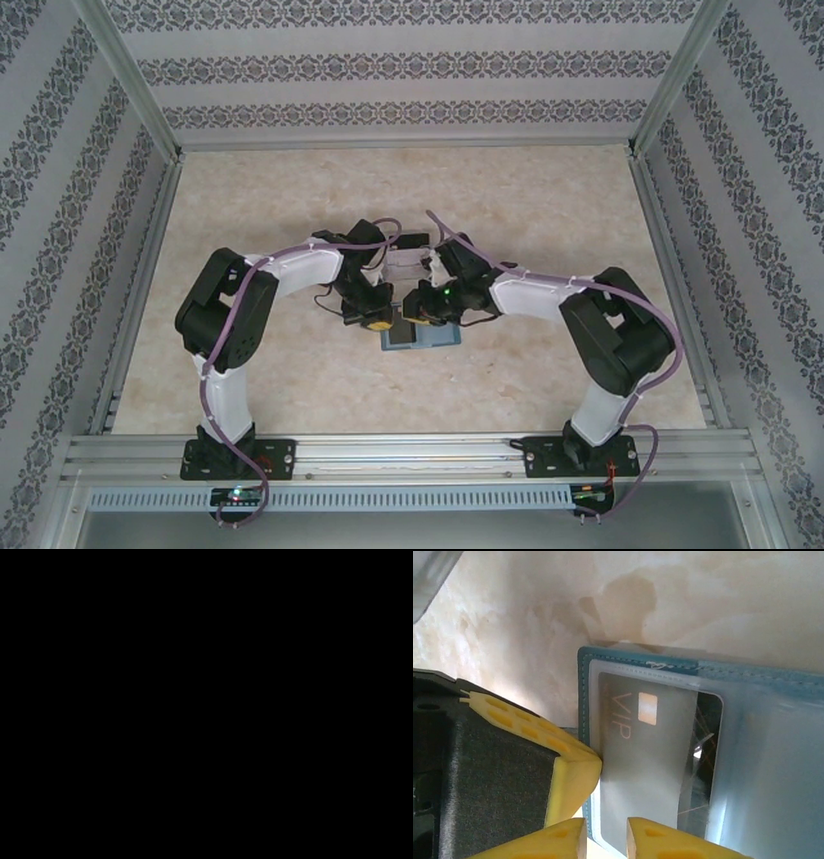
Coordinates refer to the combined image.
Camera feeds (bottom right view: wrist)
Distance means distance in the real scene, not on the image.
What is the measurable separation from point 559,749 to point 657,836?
0.050 metres

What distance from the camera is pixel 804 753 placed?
0.085 m

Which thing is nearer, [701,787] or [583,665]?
[701,787]

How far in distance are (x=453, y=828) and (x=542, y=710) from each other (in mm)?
87

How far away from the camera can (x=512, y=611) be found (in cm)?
16.8

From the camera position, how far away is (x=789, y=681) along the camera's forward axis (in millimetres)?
83

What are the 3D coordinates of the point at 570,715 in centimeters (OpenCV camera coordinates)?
(-2.5, 0.5, 15.4)

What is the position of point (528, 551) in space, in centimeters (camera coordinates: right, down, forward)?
(-4.4, -7.4, 14.6)

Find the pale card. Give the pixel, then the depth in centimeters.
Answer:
(643, 754), 11.5 centimeters

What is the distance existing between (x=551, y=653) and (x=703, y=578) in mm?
85

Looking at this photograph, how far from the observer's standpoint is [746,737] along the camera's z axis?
0.304ft

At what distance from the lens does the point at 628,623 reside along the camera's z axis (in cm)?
11.6

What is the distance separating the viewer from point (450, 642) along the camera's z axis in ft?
0.786

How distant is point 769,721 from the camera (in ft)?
0.293

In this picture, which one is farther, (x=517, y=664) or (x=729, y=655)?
(x=517, y=664)

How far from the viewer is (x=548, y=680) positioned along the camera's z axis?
0.160 m

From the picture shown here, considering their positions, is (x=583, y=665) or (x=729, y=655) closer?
(x=729, y=655)

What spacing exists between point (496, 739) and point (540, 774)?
19 mm
